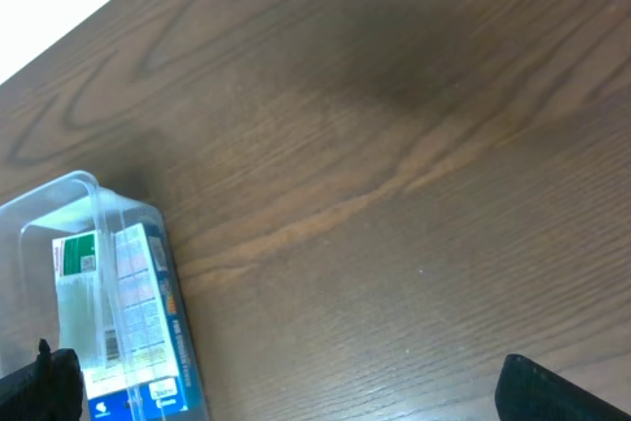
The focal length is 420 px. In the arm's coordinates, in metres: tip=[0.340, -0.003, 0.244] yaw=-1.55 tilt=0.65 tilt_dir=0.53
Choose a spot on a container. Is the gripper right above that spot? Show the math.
Container: pixel (68, 208)
Where the gripper would land: (401, 315)
Gap right in the image ≈ -0.282 m
Gap up in the image ≈ 0.091 m
Image right, in the arm's axes = (cos(yaw), sin(yaw)) = (cos(-1.55), sin(-1.55)) = (0.021, -1.000)
Image up, in the arm's axes = (-sin(yaw), cos(yaw)) = (1.000, 0.021)
Move = gap right × image right + gap up × image up = -0.282 × (0.021, -1.000) + 0.091 × (1.000, 0.021) = (0.085, 0.284) m
Goal = tip + move = (0.340, -0.003) + (0.085, 0.284) = (0.425, 0.281) m
Distance to move = √(0.085² + 0.284²) = 0.296 m
Lined up (within 0.02 m)? 0.296 ≥ 0.02, so no
